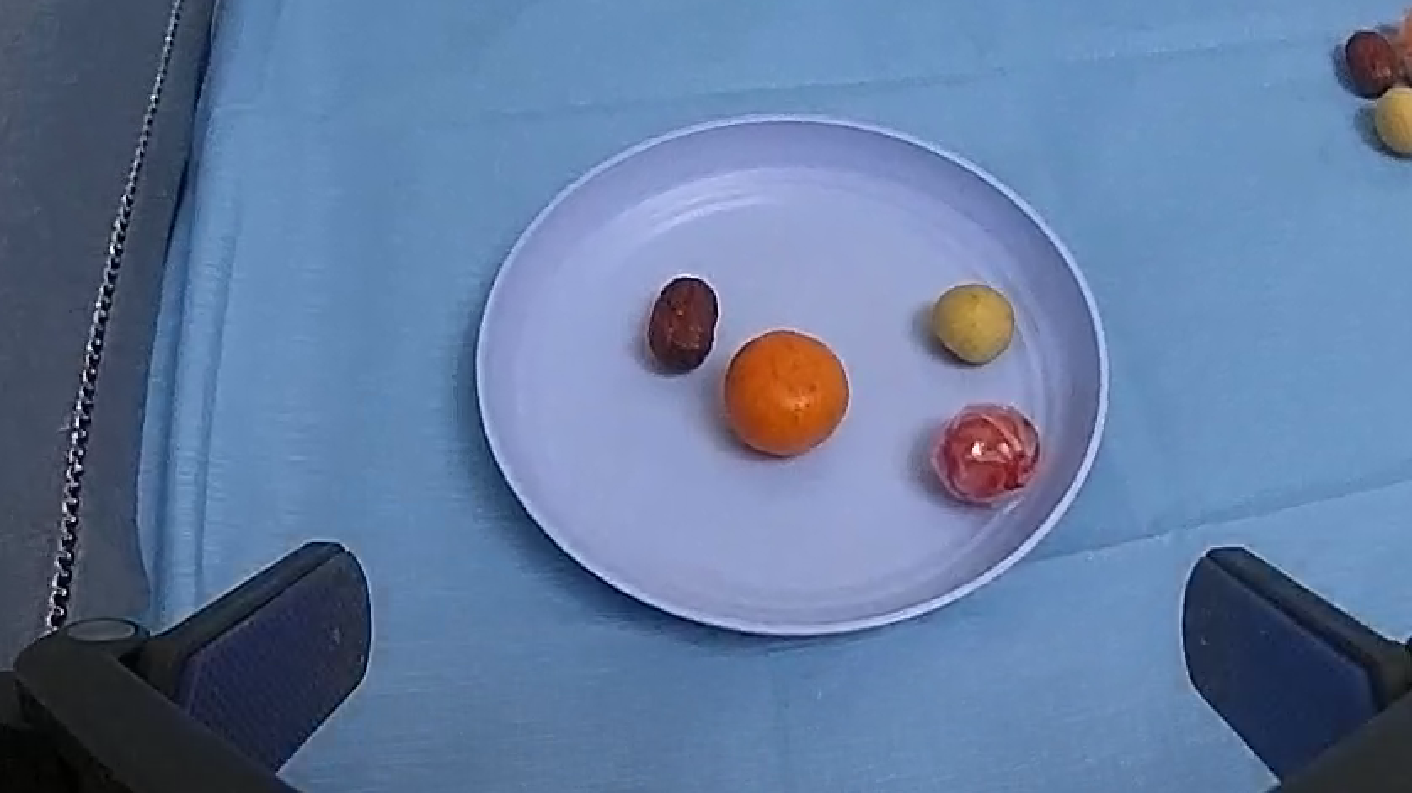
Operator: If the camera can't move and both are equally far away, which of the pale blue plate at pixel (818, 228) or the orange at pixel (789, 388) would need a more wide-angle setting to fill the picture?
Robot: The pale blue plate.
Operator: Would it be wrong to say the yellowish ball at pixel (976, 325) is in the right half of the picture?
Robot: No.
